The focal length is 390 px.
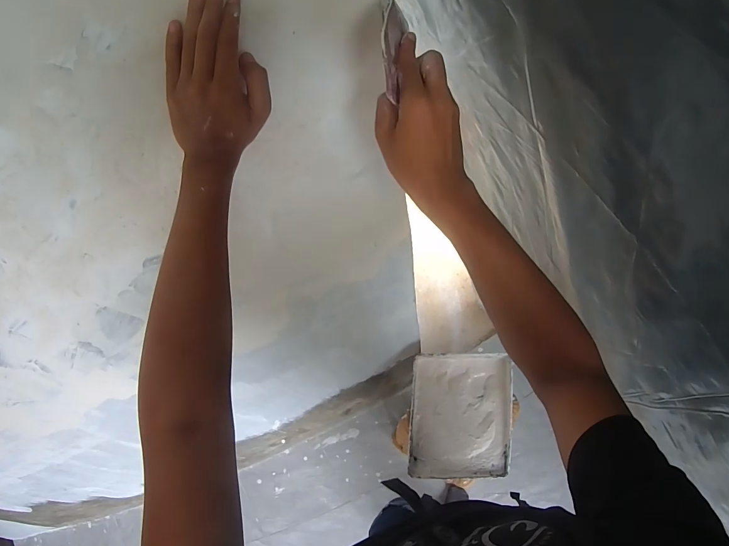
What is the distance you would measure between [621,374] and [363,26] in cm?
50.4

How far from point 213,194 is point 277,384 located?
0.672 metres

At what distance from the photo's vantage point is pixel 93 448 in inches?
28.96

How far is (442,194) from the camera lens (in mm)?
317

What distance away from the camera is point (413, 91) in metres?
0.284

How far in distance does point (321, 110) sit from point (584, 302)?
1.272 feet

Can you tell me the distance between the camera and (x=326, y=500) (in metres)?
1.321

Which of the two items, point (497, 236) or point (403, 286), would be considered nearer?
point (497, 236)

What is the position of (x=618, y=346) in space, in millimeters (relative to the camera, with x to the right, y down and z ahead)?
(301, 94, 381)

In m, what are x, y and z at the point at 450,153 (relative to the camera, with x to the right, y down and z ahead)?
(0.073, -0.101, 0.311)

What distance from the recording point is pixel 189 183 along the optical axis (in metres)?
0.315

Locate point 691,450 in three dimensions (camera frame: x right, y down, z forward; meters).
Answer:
(0.355, 0.206, 0.274)

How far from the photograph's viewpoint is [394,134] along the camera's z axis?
0.998 feet

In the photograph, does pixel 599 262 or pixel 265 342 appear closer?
pixel 599 262

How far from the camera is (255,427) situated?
1069mm

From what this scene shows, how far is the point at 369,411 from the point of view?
1490 mm

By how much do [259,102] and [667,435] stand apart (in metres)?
0.571

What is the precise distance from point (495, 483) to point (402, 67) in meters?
1.456

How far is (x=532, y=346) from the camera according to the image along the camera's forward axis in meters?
0.328

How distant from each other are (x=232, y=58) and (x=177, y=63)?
53 millimetres

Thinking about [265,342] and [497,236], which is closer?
[497,236]
